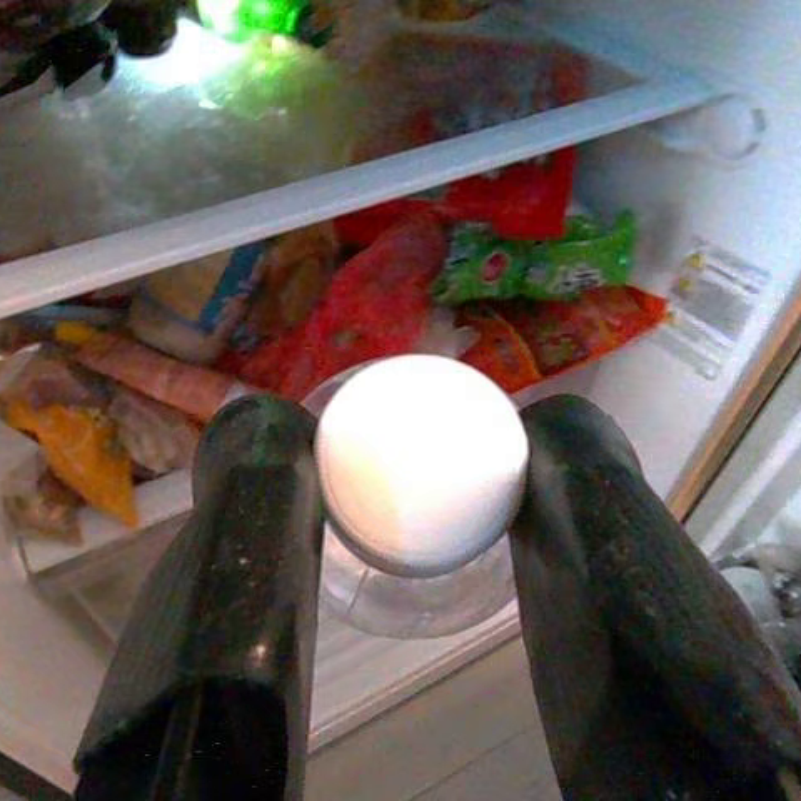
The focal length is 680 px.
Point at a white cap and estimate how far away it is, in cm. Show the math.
Location: (419, 446)
Opposite edges: (421, 356), (421, 576)
Size in pixels = 576 − 356 = 220 px
True size ≈ 2.9 cm
Distance = focal length × true size / size in pixels = 680 × 2.9 / 220 = 9.0 cm
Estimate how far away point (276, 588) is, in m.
0.06
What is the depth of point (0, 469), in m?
0.46
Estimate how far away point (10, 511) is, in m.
0.48
